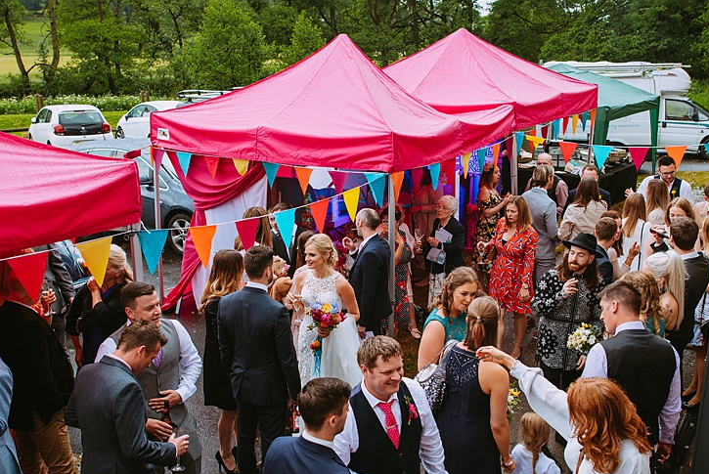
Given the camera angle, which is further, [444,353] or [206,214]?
[206,214]

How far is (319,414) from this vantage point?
8.97 ft

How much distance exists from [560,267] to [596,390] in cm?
254

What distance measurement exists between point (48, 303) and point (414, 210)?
15.3ft

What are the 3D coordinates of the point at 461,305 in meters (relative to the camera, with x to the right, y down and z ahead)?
(0.70, 0.45, 4.33)

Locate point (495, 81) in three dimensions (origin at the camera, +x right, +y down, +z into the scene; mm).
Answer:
(2158, -2378, 10144)

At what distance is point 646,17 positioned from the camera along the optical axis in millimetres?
34585

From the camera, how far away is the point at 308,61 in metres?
8.23

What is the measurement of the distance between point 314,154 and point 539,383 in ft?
11.8

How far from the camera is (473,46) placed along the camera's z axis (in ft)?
36.4

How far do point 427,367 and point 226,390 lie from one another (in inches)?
69.1

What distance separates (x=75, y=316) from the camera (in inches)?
200

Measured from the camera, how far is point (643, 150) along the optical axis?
36.6 feet

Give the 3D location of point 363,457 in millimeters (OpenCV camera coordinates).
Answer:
(44, 1107, 3269)

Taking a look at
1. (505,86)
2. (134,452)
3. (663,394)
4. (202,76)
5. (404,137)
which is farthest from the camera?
(202,76)

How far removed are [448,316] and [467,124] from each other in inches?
144

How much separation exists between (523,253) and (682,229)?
1.73 m

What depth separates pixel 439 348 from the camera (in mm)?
4078

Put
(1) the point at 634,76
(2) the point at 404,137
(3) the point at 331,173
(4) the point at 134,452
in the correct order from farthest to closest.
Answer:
(1) the point at 634,76 → (3) the point at 331,173 → (2) the point at 404,137 → (4) the point at 134,452

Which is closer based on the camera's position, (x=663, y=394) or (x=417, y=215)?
(x=663, y=394)

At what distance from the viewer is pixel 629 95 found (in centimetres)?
1351

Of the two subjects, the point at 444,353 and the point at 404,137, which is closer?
the point at 444,353

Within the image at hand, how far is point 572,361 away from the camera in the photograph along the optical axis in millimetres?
5168
